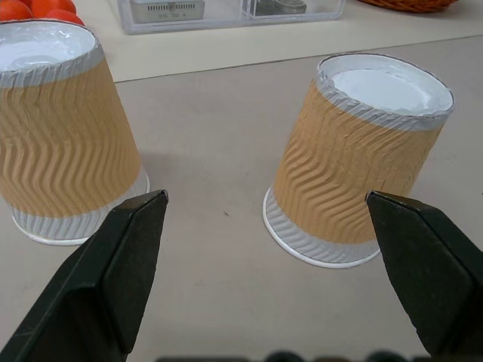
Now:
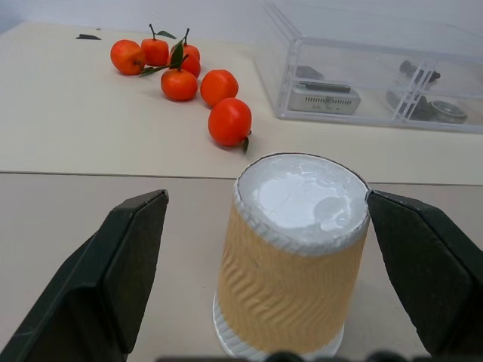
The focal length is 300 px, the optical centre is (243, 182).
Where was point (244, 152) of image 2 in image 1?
hidden
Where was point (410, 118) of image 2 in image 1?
[255, 14]
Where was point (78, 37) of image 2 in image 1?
out of view
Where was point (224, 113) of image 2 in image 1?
hidden
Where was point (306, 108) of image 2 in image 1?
[153, 19]
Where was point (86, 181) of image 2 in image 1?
out of view
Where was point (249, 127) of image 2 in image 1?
hidden
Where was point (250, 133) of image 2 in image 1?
hidden
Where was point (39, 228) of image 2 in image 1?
out of view
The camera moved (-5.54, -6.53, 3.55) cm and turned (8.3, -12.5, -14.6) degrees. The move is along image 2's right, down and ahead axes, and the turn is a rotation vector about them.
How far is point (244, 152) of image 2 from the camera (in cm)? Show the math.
Same point in image 1: hidden, so can't triangulate
Depth ≈ 28.9 cm
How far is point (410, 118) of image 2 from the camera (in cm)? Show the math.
Same point in image 1: (255, 14)
Lens distortion: small
Without the rotation = (255, 14) rotated by (-8.3, 12.5, 14.6) degrees = (355, 77)
Parallax in x = 355 - 410 = -55 px
Pixels from centre = 355 - 243 = 112 px
Depth = (focal length × move right - pixels from centre × move ahead) / parallax = (300 × (-5.54) - 112 × 3.55) / (-55) = (-1662 - 397.6) / (-55) = -2059.6 / (-55) = 37.4 cm
